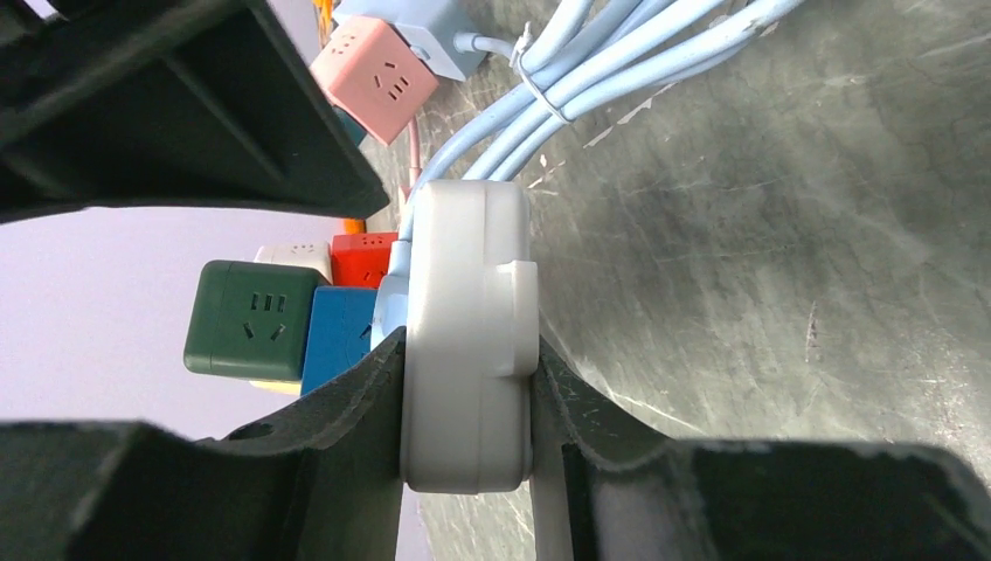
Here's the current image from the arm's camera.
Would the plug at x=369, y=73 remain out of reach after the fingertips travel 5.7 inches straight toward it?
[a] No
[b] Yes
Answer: [b]
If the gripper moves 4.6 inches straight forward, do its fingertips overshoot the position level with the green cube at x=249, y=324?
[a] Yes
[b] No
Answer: [a]
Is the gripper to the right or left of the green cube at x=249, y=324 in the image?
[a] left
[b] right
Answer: [b]
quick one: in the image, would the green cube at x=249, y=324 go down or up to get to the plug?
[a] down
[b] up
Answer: [b]
